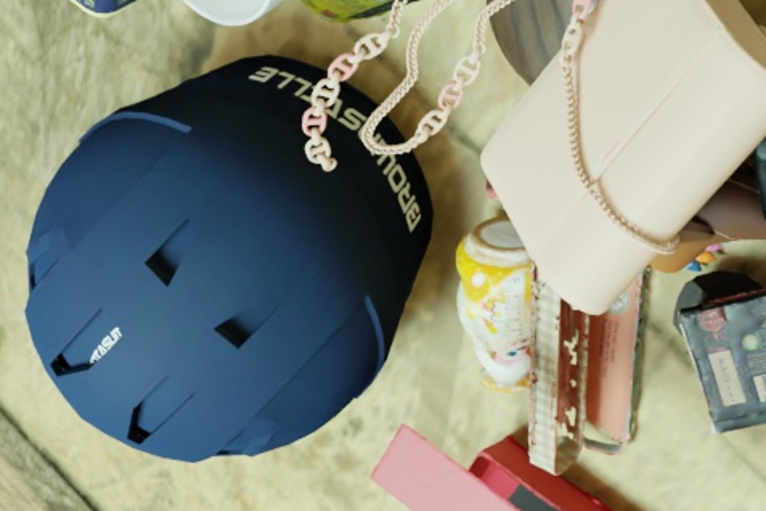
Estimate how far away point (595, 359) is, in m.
0.86
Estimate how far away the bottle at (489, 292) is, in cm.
90.2
